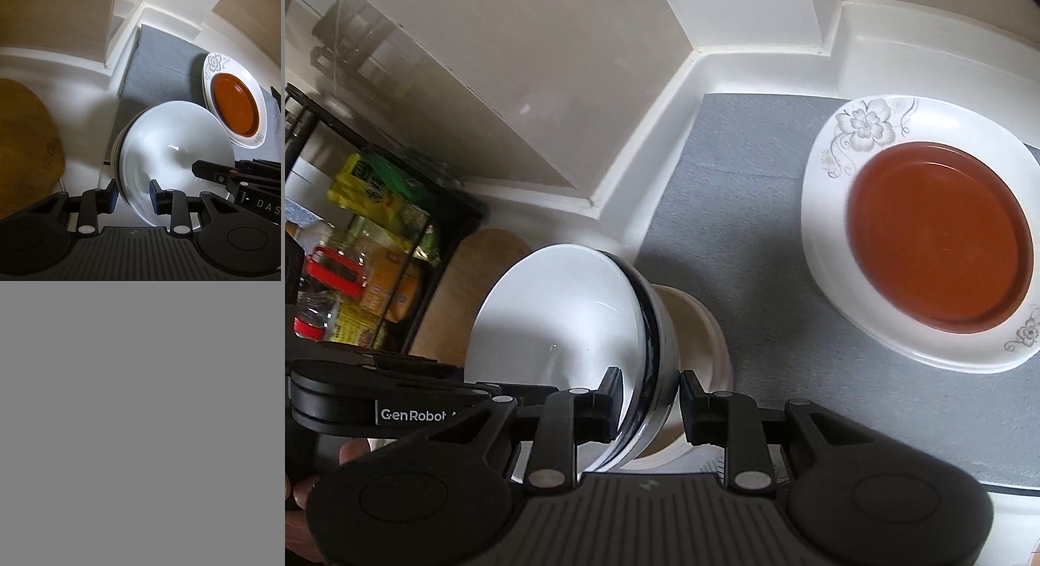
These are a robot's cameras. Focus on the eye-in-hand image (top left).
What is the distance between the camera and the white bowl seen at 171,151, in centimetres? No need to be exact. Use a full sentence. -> The camera is separated from the white bowl seen at 171,151 by 17 centimetres.
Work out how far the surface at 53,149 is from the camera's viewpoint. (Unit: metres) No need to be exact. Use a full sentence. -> The camera is separated from the surface at 53,149 by 0.21 metres.
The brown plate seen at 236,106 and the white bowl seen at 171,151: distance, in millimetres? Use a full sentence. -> The segment joining the brown plate seen at 236,106 and the white bowl seen at 171,151 has a length of 253 millimetres.
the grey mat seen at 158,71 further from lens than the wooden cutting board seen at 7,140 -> yes
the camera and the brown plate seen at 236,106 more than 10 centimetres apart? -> yes
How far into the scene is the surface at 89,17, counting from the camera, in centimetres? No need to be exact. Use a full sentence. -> Measured from the camera, the surface at 89,17 is 13 centimetres away.
